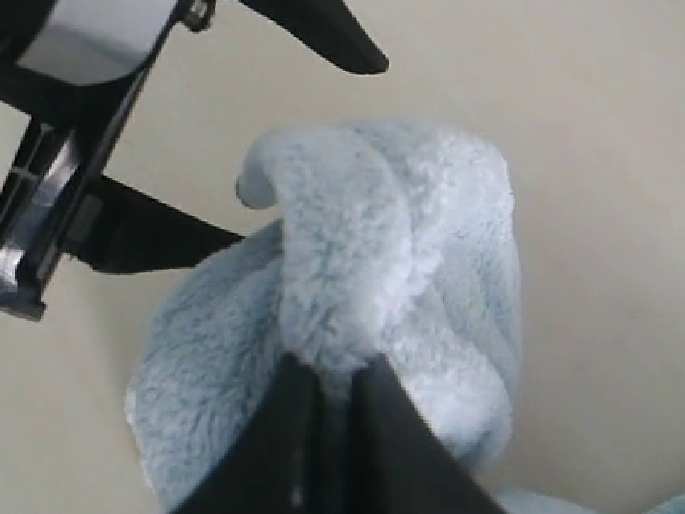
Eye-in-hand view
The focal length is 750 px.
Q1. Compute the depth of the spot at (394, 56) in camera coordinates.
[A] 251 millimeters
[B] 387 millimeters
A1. [B] 387 millimeters

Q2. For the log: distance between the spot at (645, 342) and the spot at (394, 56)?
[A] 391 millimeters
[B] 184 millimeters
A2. [B] 184 millimeters

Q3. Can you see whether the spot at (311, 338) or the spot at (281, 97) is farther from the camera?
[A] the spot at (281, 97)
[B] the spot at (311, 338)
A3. [A] the spot at (281, 97)

